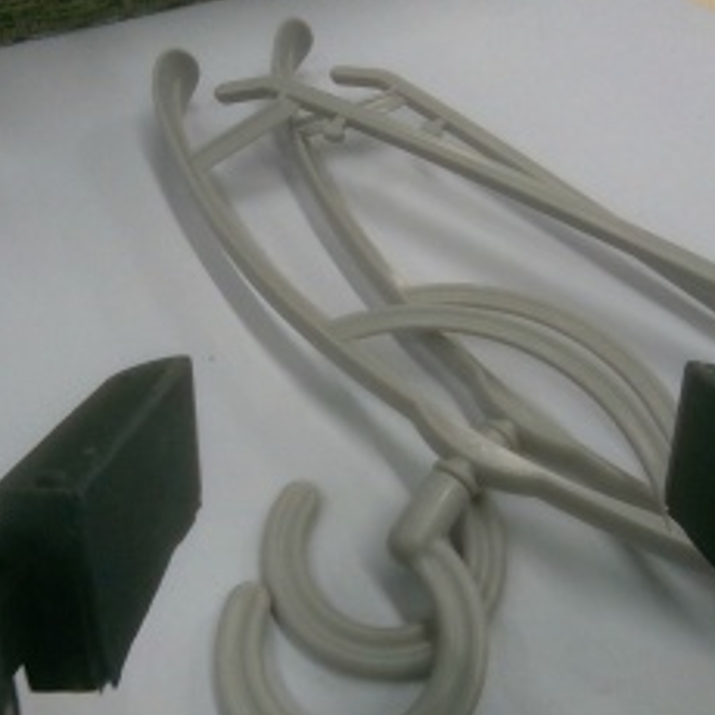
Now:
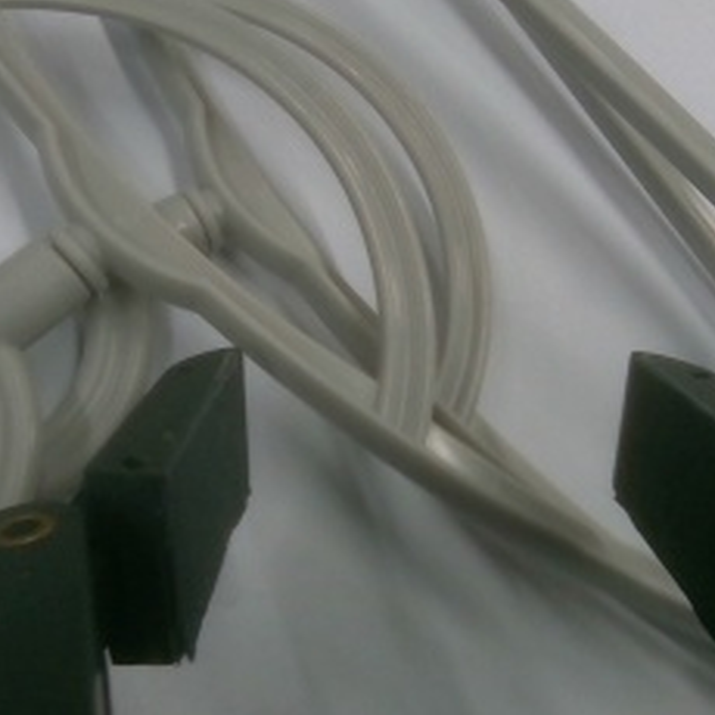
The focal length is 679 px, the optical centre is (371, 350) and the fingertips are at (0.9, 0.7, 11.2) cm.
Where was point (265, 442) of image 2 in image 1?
[589, 578]
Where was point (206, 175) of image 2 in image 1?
[498, 409]
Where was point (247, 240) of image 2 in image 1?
[535, 445]
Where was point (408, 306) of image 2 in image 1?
[665, 463]
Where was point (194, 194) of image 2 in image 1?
[495, 423]
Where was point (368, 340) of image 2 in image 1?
[640, 493]
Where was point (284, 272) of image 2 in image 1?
[562, 461]
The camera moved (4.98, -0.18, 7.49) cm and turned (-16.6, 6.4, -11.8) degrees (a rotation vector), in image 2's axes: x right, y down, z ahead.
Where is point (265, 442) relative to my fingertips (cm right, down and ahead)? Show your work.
Match in image 1: (589, 578)
Lens distortion: small
Corrected for the turn = (589, 578) rotated by (16.6, -6.4, 11.8) degrees = (471, 400)
Parallax in x = 471 - 265 = 206 px
Pixels from centre = 471 - 371 = 100 px
Depth = (focal length * move right - pixels from centre * move ahead) / parallax = (679 * 4.98 - 100 * 7.49) / 206 = (3381.42 - 749) / 206 = 2632.42 / 206 = 12.8 cm
Right of the camera = (x - centre x) * depth / focal length = (265 - 371) * 12.8 / 679 = -2.0 cm
Down from the camera = (y - centre y) * depth / focal length = (442 - 350) * 12.8 / 679 = 1.7 cm
Offset = (right, down, depth) - fingertips = (-2.0, 1.7, 12.8) - (0.9, 0.7, 11.2) = (-2.9, 1.0, 1.6) cm
Between the fingers? maybe
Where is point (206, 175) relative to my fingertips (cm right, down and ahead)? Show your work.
Match in image 1: (498, 409)
Lens distortion: small
Corrected for the turn = (498, 409) rotated by (16.6, -6.4, 11.8) degrees = (428, 229)
Parallax in x = 428 - 206 = 222 px
Pixels from centre = 428 - 371 = 57 px
Depth = (focal length * move right - pixels from centre * move ahead) / parallax = (679 * 4.98 - 57 * 7.49) / 222 = (3381.42 - 426.93) / 222 = 2954.49 / 222 = 13.3 cm
Right of the camera = (x - centre x) * depth / focal length = (206 - 371) * 13.3 / 679 = -3.2 cm
Down from the camera = (y - centre y) * depth / focal length = (175 - 350) * 13.3 / 679 = -3.4 cm
Offset = (right, down, depth) - fingertips = (-3.2, -3.4, 13.3) - (0.9, 0.7, 11.2) = (-4.1, -4.1, 2.1) cm
Between the fingers? no
